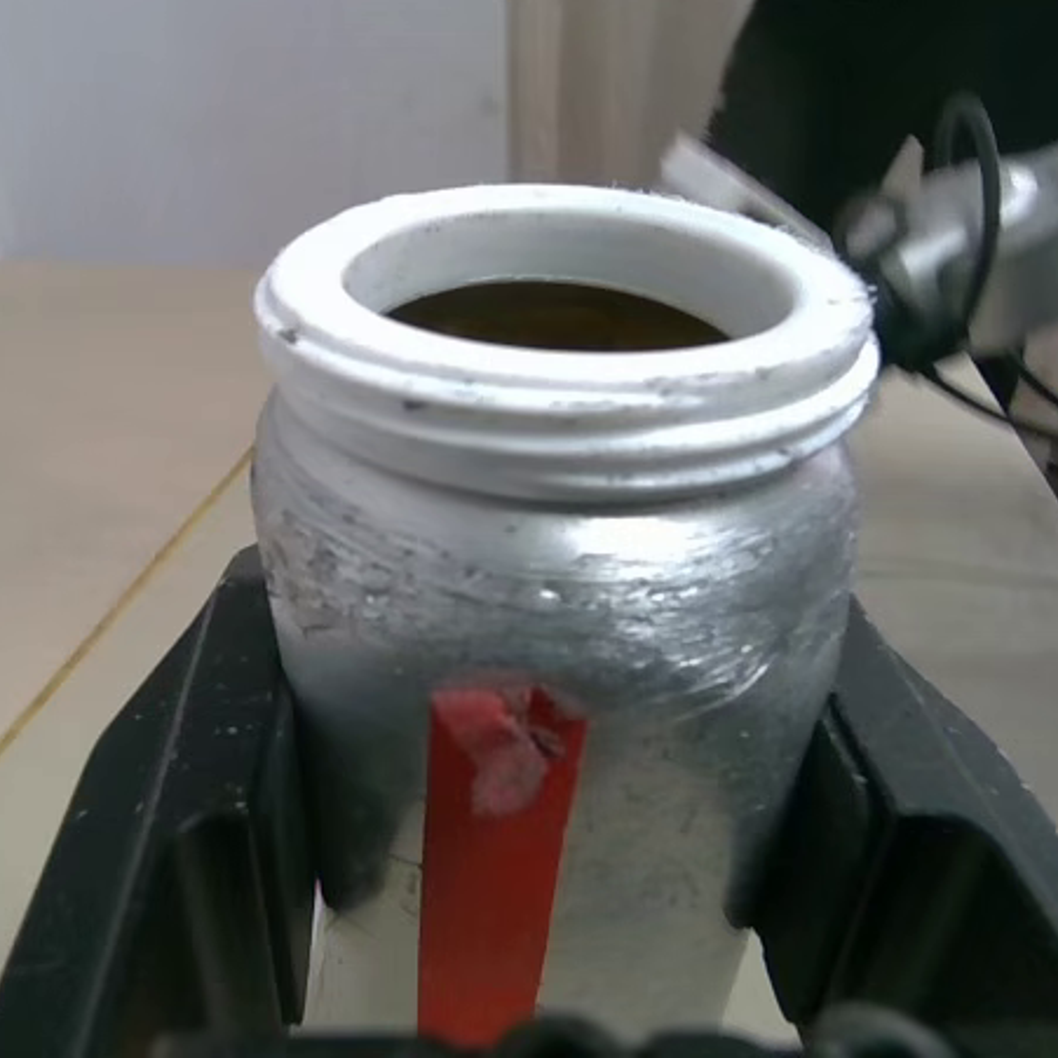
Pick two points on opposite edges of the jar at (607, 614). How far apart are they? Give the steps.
Physical size ≈ 3.9 cm
Edges: (276, 610), (846, 618)
Size in the image = √((846 - 276)² + (618 - 610)²) = 570 px
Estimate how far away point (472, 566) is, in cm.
5.5
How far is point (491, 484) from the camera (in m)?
0.053
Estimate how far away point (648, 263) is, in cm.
7.1
